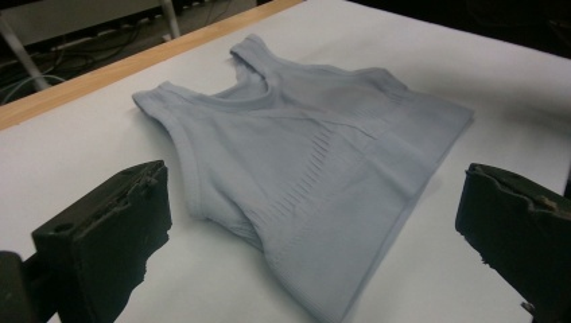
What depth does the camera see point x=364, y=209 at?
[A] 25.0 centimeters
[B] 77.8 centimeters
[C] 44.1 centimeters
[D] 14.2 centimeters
A
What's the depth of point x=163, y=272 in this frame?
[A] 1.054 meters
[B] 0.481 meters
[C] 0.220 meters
C
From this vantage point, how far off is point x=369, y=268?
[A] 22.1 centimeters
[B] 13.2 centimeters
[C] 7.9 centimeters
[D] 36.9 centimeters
A
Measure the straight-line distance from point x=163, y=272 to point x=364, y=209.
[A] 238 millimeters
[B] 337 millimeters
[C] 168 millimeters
C
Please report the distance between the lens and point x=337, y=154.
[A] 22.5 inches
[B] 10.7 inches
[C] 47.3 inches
B
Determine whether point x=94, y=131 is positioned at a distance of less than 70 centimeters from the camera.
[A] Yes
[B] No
A
